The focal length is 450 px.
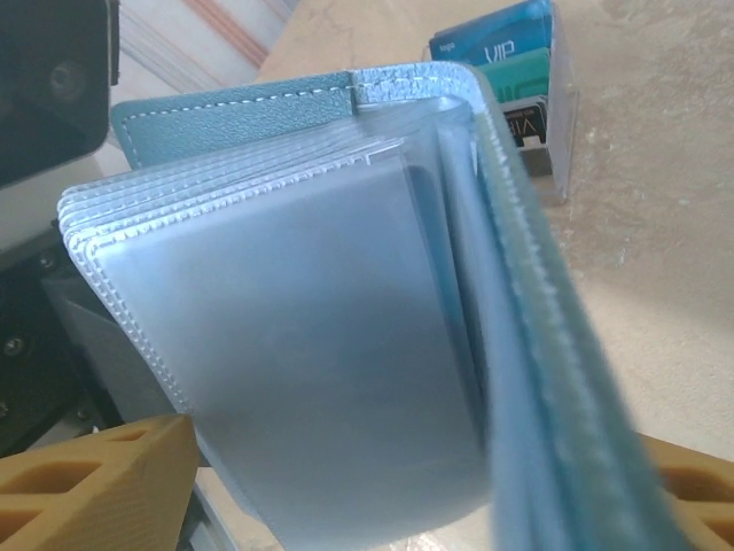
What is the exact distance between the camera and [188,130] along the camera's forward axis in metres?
0.133

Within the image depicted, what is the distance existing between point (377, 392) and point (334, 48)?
556 millimetres

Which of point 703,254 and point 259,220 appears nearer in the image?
point 259,220

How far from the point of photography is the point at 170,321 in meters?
0.082

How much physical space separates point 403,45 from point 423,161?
1.510 ft

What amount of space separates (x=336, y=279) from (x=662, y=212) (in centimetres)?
27.2

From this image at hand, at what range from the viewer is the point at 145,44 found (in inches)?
24.01

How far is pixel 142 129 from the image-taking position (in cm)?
13.1

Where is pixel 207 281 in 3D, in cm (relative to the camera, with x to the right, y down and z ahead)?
(-2.7, 0.2, 7.9)

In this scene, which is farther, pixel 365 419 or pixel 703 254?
pixel 703 254

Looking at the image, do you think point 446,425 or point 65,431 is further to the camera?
point 65,431

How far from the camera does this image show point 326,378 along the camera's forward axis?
8.9 cm

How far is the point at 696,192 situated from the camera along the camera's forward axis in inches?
10.50

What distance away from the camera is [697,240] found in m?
0.258

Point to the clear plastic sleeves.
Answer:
[321,323]

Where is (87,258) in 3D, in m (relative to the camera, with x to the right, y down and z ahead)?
(-0.046, -0.002, 0.075)

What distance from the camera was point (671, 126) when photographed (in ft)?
0.946

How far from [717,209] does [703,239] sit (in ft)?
0.064
